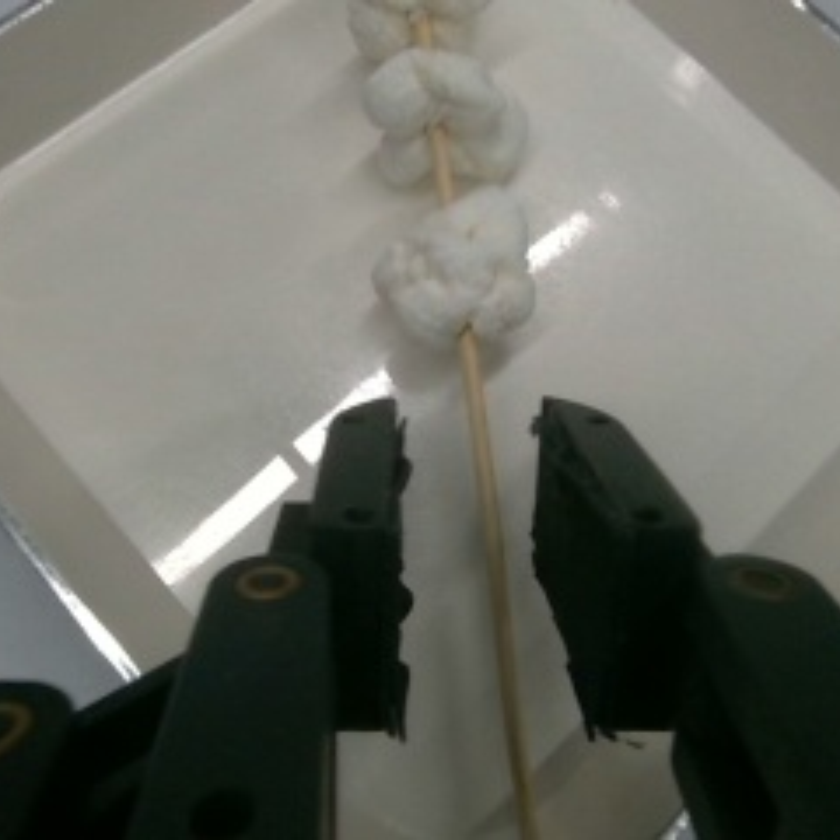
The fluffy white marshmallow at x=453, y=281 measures 0.7 inches across.
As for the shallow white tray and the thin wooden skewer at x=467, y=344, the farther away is the shallow white tray.
